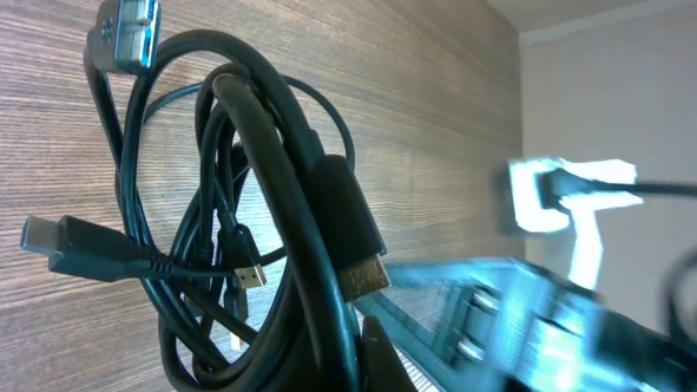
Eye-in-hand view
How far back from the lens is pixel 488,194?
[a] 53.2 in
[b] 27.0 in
[b]
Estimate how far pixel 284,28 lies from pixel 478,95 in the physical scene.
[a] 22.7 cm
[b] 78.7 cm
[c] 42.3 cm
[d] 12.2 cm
[c]
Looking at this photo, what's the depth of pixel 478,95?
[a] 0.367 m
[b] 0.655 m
[b]
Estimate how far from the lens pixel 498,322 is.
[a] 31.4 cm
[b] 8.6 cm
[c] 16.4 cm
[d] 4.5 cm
[c]
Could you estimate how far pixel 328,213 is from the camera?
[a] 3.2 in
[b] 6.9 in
[a]
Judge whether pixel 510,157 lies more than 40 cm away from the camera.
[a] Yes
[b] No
[a]
